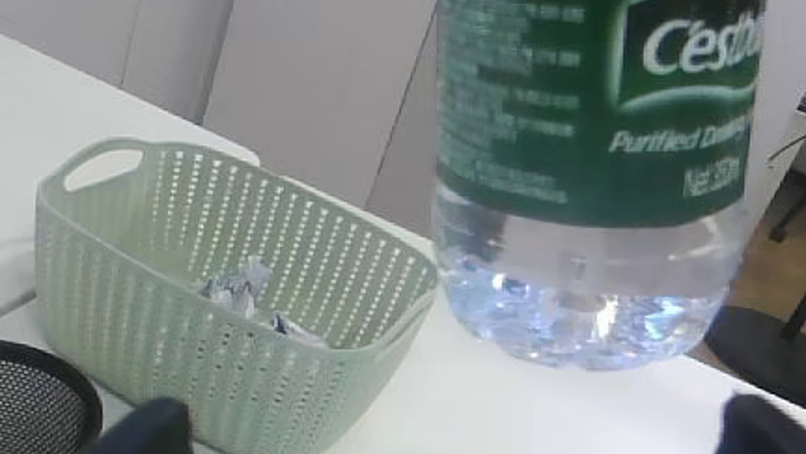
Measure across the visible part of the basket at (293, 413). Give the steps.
Physical size ≈ 21.0 cm
Edges: (38, 207), (385, 380)
Apparent size = √((385 - 38)² + (380 - 207)²) = 388 px
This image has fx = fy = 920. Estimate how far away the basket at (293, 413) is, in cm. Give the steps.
Depth = focal length · physical size / apparent size = 920 · 21.0 / 388 = 49.8 cm
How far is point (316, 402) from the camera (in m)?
0.479
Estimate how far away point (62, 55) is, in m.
1.439
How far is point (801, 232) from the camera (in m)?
4.155
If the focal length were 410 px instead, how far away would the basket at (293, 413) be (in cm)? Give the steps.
Depth = focal length · physical size / apparent size = 410 · 21.0 / 388 = 22.2 cm
